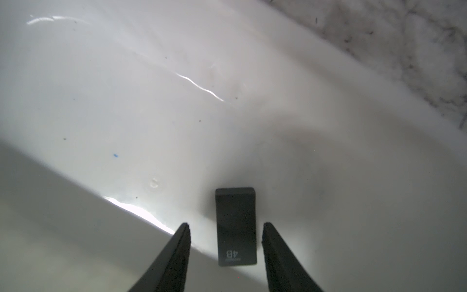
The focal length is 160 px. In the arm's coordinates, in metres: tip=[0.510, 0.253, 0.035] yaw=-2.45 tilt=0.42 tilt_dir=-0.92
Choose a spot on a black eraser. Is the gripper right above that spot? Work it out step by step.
Black eraser: at (236, 200)
Where the gripper would land: (228, 230)
Error right in the image ≈ 0.004 m
Error up in the image ≈ 0.017 m
Image right, in the arm's axes = (cos(yaw), sin(yaw)) = (cos(-2.45), sin(-2.45)) = (-0.770, -0.638)
Image up, in the arm's axes = (-sin(yaw), cos(yaw)) = (0.638, -0.770)
Move = error right * image right + error up * image up = 0.004 * (-0.770, -0.638) + 0.017 * (0.638, -0.770) = (0.008, -0.016) m
New position = tip + move = (0.510, 0.253) + (0.008, -0.016) = (0.518, 0.237) m
Length of the move = sqrt(0.008^2 + (-0.016)^2) = 0.018 m
Lined up (within 0.02 m)? 0.018 < 0.02, so yes
